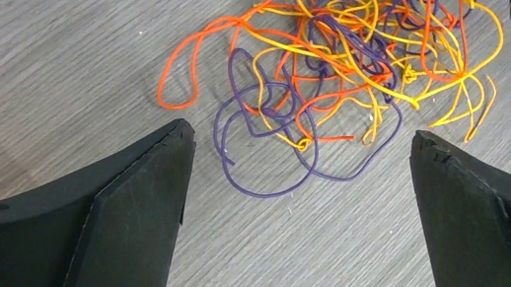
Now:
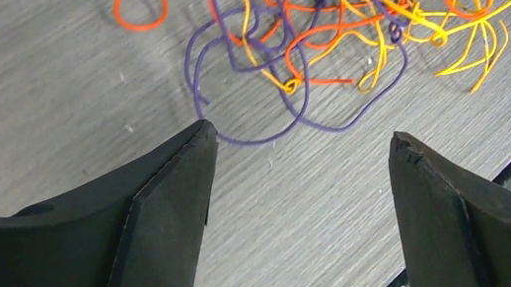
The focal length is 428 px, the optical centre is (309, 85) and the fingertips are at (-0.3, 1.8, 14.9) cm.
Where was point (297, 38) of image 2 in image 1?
[305, 105]
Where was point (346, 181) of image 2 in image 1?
[358, 225]
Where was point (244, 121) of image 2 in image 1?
[265, 177]
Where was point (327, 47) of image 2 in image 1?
[330, 110]
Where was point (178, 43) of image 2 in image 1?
[207, 117]
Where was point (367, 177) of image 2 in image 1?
[377, 219]
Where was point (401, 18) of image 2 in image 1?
[394, 80]
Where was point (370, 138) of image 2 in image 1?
[377, 185]
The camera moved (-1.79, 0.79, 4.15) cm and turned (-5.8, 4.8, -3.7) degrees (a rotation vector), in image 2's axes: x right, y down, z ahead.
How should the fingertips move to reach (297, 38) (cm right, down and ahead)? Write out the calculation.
Match in image 1: (305, 105)
Lens distortion: small
Corrected for the turn = (305, 105) rotated by (5.8, -4.8, 3.7) degrees = (269, 60)
Shift in x = 269 - 297 = -28 px
Pixels from centre = 269 - 309 = -40 px
Depth = (focal length * move right - pixels from centre * move ahead) / shift = (428 * (-1.79) - (-40) * 4.15) / (-28) = (-766.12 - (-166)) / (-28) = -600.12 / (-28) = 21.4 cm
Right of the camera = (x - centre x) * depth / focal length = (297 - 309) * 21.4 / 428 = -0.6 cm
Down from the camera = (y - centre y) * depth / focal length = (38 - 85) * 21.4 / 428 = -2.4 cm
Offset = (right, down, depth) - fingertips = (-0.6, -2.4, 21.4) - (-0.3, 1.8, 14.9) = (-0.3, -4.2, 6.5) cm
If I closed now, would that point be between the fingertips? no
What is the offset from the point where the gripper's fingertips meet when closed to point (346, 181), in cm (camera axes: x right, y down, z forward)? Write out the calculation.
Match in image 1: (358, 225)
Lens distortion: small
Corrected for the turn = (358, 225) rotated by (5.8, -4.8, 3.7) degrees = (314, 179)
Shift in x = 314 - 346 = -32 px
Pixels from centre = 314 - 309 = 5 px
Depth = (focal length * move right - pixels from centre * move ahead) / shift = (428 * (-1.79) - 5 * 4.15) / (-32) = (-766.12 - 20.75) / (-32) = -786.87 / (-32) = 24.6 cm
Right of the camera = (x - centre x) * depth / focal length = (346 - 309) * 24.6 / 428 = 2.1 cm
Down from the camera = (y - centre y) * depth / focal length = (181 - 85) * 24.6 / 428 = 5.5 cm
Offset = (right, down, depth) - fingertips = (2.1, 5.5, 24.6) - (-0.3, 1.8, 14.9) = (2.4, 3.7, 9.7) cm
If I closed now, would that point be between the fingertips? no
